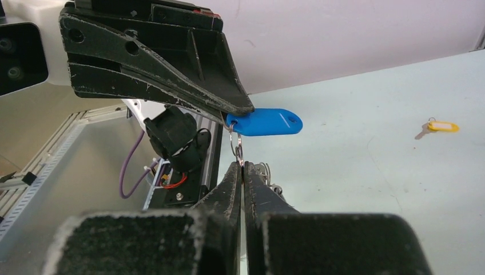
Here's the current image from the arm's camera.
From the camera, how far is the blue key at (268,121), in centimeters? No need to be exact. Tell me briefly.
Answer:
From the lens, the blue key at (268,121) is about 14 centimeters away.
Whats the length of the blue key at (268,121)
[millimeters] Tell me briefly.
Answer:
In real life, the blue key at (268,121) is about 46 millimeters long.
